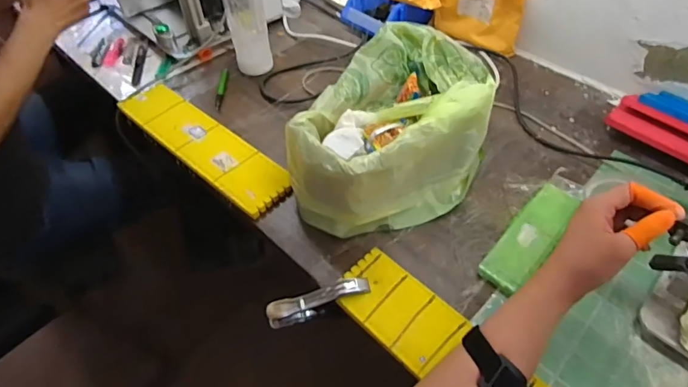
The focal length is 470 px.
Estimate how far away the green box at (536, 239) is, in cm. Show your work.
Edges: (565, 190), (494, 286)
Real span parallel to the image plane ~ 15.3 cm
Span in pixels = sqrt((565 - 494)**2 + (286 - 190)**2) = 119 px
Distance = focal length * real span / span in pixels = 470 * 15.3 / 119 = 60.4 cm
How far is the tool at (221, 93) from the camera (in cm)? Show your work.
Edges: (227, 69), (216, 110)
Real span parallel to the image plane ~ 7.5 cm
Span in pixels = sqrt((227 - 216)**2 + (110 - 69)**2) = 42 px
Distance = focal length * real span / span in pixels = 470 * 7.5 / 42 = 83.9 cm
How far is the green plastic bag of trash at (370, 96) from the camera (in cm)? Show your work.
Edges: (390, 22), (390, 230)
Real span parallel to the image plane ~ 29.1 cm
Span in pixels = 230 - 22 = 208 px
Distance = focal length * real span / span in pixels = 470 * 29.1 / 208 = 65.8 cm
